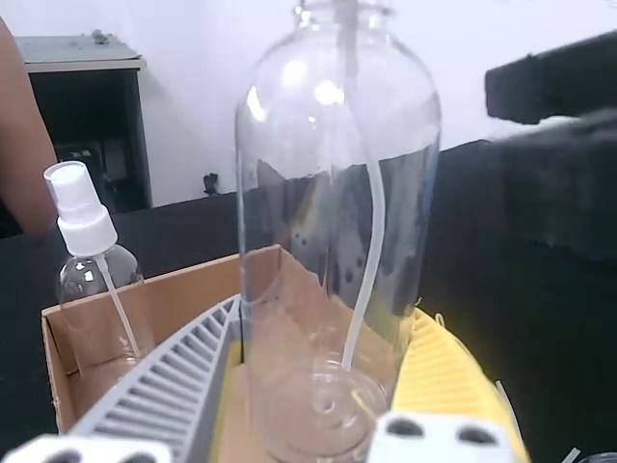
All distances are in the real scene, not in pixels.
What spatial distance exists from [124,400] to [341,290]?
0.159 feet

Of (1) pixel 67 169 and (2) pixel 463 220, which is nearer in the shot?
(1) pixel 67 169

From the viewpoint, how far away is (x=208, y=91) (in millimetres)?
1675

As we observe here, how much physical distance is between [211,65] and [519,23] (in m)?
1.17

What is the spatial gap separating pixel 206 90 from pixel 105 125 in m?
0.40

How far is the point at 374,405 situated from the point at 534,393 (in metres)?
0.24

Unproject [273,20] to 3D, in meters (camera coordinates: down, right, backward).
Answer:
(-0.624, -0.074, -1.344)

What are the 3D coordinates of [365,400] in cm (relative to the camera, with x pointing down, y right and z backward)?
(4.2, 1.6, -10.4)

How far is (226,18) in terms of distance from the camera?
1496mm

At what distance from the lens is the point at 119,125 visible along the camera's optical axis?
166.5 cm

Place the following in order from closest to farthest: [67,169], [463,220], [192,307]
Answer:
1. [67,169]
2. [192,307]
3. [463,220]

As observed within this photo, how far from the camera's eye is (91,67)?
1.53m

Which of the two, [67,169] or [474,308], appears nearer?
[67,169]

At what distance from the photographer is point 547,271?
1.404ft

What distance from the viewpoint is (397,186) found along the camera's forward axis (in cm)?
8.8

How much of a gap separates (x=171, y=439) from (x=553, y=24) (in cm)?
77.3

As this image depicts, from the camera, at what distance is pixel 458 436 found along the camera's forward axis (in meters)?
0.07

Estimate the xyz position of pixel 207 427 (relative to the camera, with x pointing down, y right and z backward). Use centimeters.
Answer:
(4.1, -1.8, -8.9)

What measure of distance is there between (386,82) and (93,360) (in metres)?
0.22

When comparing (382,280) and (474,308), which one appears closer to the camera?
(382,280)

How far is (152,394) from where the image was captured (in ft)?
0.29

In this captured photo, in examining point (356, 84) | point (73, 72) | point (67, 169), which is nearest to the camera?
point (356, 84)

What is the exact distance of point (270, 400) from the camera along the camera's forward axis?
109 millimetres
